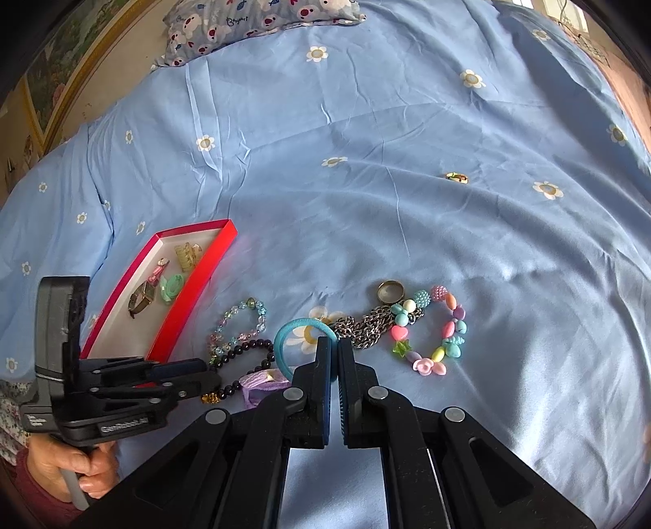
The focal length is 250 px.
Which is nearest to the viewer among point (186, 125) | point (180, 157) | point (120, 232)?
point (186, 125)

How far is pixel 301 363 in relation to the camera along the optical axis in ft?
0.605

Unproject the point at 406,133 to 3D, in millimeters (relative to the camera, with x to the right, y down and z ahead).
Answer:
(132, -255, 372)

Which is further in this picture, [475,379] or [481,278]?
[481,278]

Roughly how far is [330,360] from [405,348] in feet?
0.262

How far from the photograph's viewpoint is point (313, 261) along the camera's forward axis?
257 mm

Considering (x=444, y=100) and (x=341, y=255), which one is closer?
(x=341, y=255)

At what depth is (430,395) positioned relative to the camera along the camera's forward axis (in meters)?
0.134

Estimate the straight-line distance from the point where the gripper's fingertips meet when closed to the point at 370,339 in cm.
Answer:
5.8

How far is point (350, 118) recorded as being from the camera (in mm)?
414

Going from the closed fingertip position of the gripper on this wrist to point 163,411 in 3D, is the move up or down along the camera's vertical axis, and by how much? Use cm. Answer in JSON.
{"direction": "down", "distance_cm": 4.8}

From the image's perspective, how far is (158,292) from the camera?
1.040ft

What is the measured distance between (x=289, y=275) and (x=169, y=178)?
1.746 feet

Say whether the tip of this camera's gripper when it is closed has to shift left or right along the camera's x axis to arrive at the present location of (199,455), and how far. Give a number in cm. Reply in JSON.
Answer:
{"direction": "left", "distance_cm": 3.6}

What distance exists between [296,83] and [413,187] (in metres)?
0.386

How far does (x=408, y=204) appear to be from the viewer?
25.7 cm

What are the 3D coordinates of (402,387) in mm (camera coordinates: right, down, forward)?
(46, 69, 145)

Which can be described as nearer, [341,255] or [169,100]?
[341,255]

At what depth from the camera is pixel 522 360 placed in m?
0.117

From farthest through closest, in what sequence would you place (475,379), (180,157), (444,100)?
(180,157) → (444,100) → (475,379)

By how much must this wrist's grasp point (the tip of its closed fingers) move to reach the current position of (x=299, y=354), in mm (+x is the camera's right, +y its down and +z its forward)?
(-26, 23, 62)

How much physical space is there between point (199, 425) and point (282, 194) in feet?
1.141

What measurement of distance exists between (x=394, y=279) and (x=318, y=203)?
0.159m

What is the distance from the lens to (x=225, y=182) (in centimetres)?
50.1

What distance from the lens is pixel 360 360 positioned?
0.171 m

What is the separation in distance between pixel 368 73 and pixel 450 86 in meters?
0.166

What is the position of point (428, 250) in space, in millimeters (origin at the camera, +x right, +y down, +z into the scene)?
(88, -25, 213)
